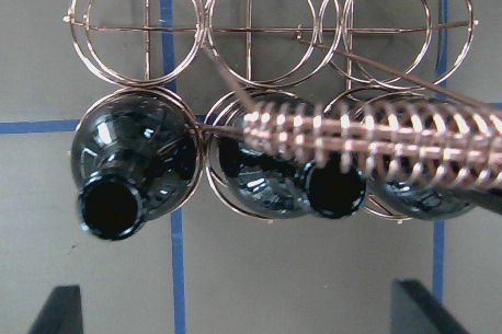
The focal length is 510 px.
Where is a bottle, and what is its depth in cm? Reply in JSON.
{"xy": [135, 149], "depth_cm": 24.1}
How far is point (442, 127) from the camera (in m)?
0.115
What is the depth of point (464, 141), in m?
0.117
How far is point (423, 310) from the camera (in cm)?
12.6
